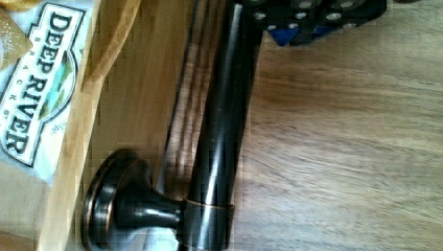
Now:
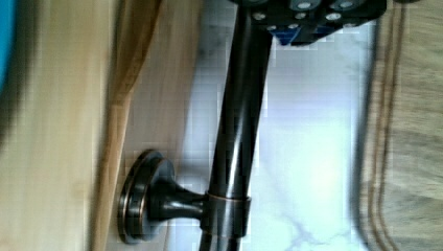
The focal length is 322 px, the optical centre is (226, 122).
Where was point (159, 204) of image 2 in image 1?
moved
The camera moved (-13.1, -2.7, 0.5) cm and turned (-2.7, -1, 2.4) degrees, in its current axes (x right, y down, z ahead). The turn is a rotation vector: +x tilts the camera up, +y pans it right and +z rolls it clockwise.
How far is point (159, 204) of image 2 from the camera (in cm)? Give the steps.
Same point in image 1: it moved, so can't triangulate
Depth by eye ≈ 15.1 cm
